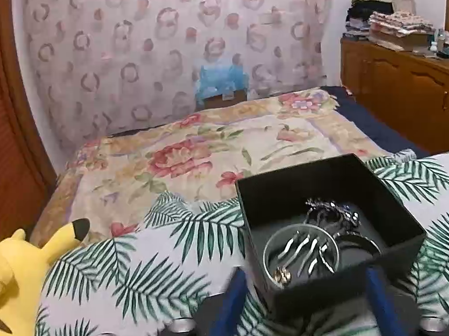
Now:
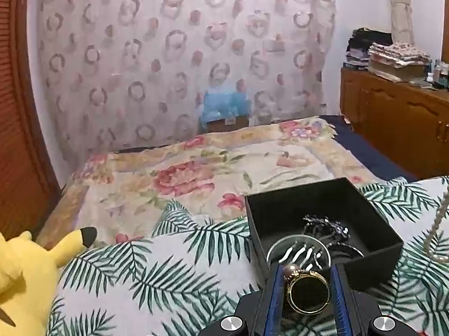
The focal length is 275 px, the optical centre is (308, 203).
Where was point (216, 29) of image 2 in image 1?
[209, 4]
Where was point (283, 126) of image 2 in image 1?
[282, 99]
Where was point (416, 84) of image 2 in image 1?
[420, 54]
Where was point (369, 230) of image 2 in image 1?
[382, 215]
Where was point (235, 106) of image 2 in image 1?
[232, 81]
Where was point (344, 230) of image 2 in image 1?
[354, 216]
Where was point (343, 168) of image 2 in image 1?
[347, 140]
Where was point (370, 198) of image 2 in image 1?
[381, 175]
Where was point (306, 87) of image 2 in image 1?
[306, 59]
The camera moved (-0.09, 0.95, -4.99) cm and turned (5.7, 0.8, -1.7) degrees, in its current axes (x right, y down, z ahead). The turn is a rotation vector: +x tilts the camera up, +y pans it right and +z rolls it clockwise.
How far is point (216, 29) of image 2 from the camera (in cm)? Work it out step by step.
In image 1: (209, 4)
Lens distortion: too large to triangulate
Depth: about 159.0 cm
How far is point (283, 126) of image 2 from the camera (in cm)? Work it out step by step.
In image 1: (282, 99)
Lens distortion: too large to triangulate
Depth: about 143.7 cm
